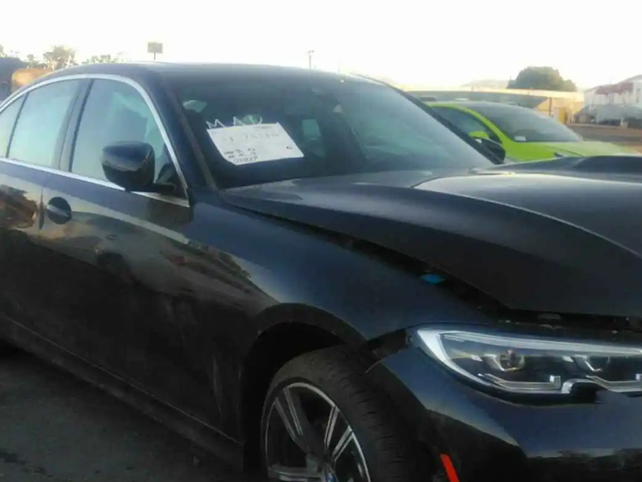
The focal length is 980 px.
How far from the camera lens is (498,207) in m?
2.82

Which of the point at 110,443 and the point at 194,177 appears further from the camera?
the point at 110,443

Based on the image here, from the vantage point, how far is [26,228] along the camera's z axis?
14.6 feet

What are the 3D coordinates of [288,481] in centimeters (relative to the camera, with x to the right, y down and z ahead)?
(-10, 75, 305)

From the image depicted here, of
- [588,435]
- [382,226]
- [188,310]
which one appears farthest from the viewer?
[188,310]

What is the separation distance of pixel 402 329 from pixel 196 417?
3.85 ft

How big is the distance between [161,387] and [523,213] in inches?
61.5

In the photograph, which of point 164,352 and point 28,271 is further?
point 28,271

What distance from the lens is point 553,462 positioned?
231 centimetres

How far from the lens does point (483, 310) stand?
8.12 feet

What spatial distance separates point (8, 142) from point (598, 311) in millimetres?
3408

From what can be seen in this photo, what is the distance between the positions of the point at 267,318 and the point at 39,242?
1.73 meters

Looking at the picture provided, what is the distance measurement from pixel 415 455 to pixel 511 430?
1.02ft

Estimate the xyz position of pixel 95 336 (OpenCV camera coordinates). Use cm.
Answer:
(-90, 38, 397)

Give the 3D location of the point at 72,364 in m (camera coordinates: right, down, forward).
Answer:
(-1.06, 0.53, 4.27)

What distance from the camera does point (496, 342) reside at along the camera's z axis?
7.97ft

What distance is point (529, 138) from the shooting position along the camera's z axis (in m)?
11.3

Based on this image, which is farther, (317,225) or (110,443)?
(110,443)

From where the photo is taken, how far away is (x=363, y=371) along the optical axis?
268 cm

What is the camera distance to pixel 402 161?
388cm

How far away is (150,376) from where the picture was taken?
12.0 feet

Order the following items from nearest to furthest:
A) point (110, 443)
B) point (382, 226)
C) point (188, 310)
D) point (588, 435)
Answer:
1. point (588, 435)
2. point (382, 226)
3. point (188, 310)
4. point (110, 443)

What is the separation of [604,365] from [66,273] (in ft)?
8.02
